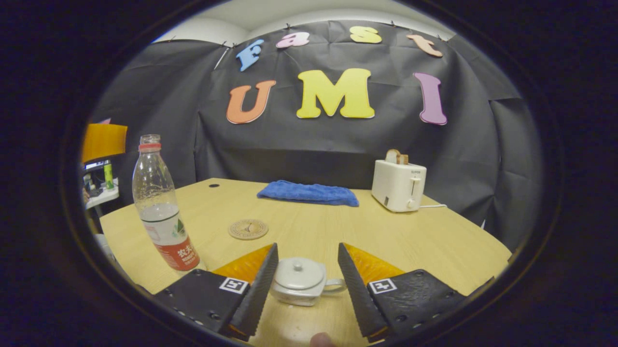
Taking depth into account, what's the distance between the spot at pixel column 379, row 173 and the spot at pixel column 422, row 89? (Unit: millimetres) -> 514 mm
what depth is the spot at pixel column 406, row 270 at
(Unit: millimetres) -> 174 mm
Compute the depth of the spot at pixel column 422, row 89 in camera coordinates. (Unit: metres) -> 0.442 m
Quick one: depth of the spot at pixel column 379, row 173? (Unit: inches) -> 21.3 in
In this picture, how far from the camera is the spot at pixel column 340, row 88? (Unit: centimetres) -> 59.5 cm
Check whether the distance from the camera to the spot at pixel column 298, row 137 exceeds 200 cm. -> No
